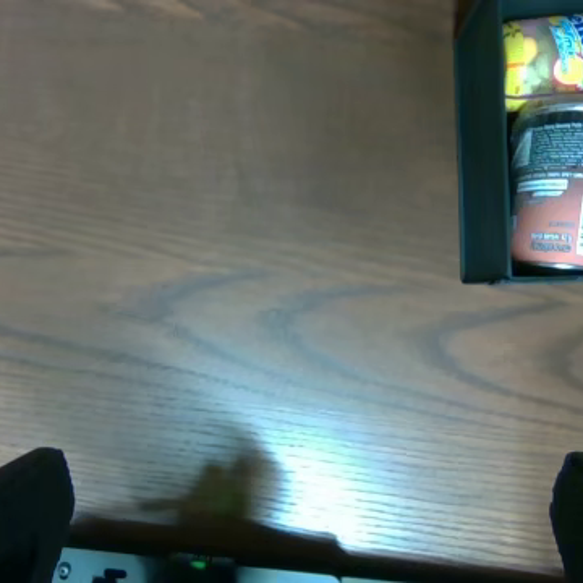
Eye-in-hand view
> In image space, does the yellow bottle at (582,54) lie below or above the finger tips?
above
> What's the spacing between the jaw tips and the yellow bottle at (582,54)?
roughly 339 millimetres
